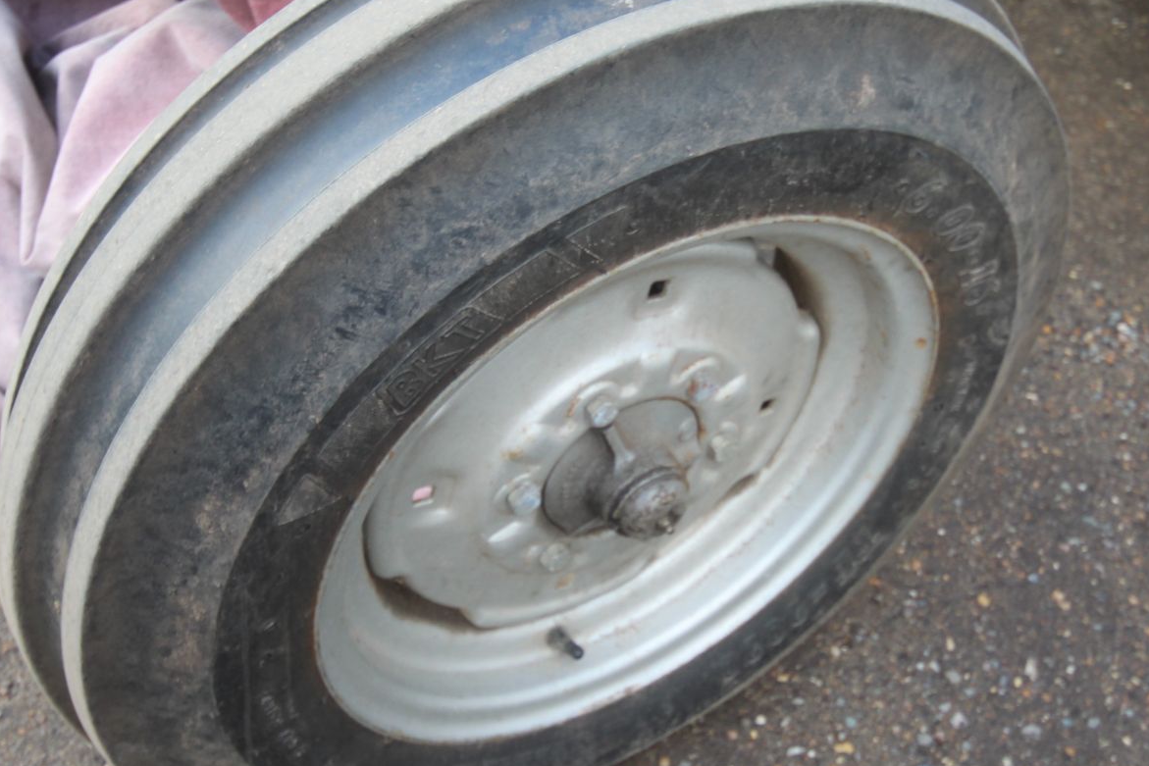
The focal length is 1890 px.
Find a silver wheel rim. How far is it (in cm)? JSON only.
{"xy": [677, 417], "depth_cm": 119.1}
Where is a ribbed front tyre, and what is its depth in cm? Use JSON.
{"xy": [515, 354], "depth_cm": 109.1}
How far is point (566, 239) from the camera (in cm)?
96.7
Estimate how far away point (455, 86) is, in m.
0.940
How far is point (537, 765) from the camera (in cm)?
124.3
